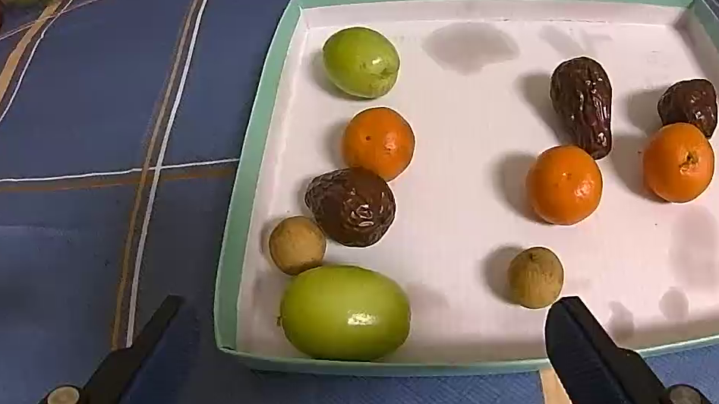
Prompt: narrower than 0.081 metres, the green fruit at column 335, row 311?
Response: Yes.

